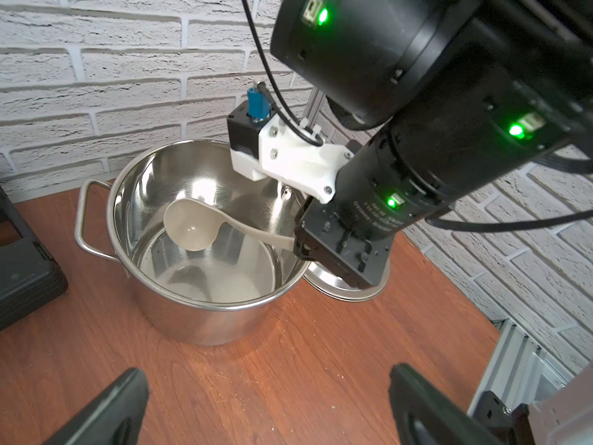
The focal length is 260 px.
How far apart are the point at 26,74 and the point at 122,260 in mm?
318

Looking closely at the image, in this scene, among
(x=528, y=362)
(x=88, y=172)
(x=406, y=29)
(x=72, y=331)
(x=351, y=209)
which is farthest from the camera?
(x=528, y=362)

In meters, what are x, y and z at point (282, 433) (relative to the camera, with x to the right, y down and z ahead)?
(-0.020, 0.276, 0.352)

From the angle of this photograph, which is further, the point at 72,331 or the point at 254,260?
the point at 254,260

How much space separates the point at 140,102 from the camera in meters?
0.458

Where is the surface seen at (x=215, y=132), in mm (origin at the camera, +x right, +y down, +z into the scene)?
(-207, -210, 630)

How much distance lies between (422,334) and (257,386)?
354mm

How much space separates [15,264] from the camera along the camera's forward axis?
28.5 cm

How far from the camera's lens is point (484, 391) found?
0.516 m

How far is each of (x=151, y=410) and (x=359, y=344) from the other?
1.123ft

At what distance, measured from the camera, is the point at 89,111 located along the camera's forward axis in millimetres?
407

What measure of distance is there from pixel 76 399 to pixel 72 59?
43.9cm

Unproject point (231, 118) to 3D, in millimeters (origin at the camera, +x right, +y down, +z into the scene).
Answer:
(-52, -77, 200)

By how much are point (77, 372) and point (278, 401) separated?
0.273 m

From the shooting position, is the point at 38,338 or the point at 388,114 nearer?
the point at 388,114

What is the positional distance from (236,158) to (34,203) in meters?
0.433

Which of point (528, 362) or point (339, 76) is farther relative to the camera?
point (528, 362)

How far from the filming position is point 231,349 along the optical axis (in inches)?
15.13

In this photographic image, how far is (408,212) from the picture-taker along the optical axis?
162 mm

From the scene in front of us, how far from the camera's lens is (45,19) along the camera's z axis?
30.5 centimetres

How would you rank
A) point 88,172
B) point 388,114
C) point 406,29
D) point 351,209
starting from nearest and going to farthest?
1. point 406,29
2. point 388,114
3. point 351,209
4. point 88,172

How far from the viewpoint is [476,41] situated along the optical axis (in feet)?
0.379

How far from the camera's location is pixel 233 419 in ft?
1.107
